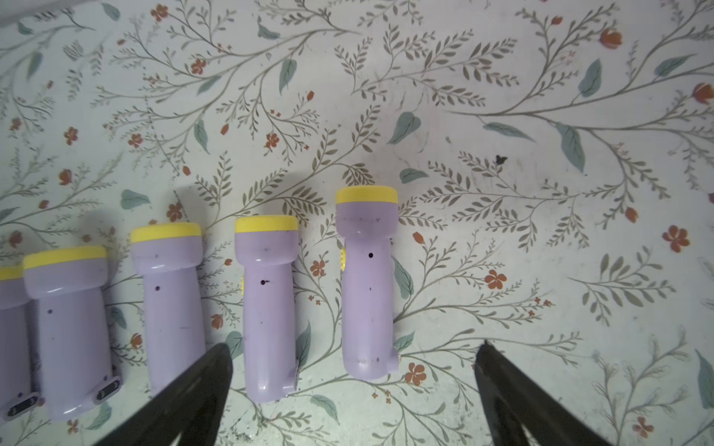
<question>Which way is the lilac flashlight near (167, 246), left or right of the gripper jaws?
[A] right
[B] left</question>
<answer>B</answer>
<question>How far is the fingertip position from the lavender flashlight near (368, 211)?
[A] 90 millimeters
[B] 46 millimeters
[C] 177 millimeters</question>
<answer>A</answer>
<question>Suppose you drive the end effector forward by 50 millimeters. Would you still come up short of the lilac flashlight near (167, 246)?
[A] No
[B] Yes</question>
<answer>B</answer>
